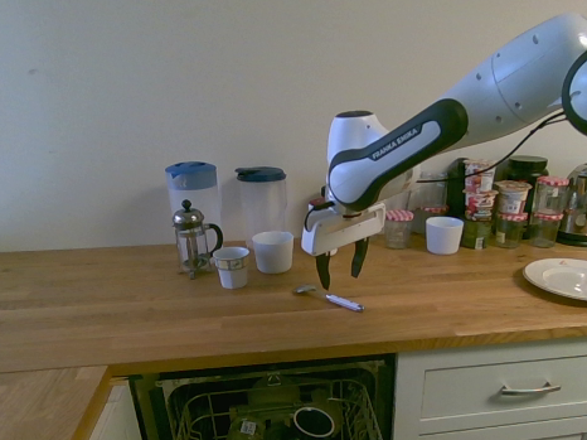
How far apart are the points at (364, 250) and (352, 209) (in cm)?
25.1
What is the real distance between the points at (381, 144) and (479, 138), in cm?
14.0
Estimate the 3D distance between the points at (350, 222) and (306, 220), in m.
0.106
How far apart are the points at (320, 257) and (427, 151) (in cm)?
35.5
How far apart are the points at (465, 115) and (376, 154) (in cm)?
14.0
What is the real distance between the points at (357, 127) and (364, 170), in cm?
13.4
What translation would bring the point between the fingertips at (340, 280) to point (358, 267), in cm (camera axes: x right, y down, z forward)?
3.8, -2.7, 0.5
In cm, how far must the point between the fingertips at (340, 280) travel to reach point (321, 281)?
5.1
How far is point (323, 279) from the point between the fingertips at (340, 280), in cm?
5.5
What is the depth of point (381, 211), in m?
1.030
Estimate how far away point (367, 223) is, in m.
1.023
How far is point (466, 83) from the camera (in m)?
0.680
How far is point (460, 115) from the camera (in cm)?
67.8
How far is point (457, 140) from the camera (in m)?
0.696
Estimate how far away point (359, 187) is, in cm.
78.6
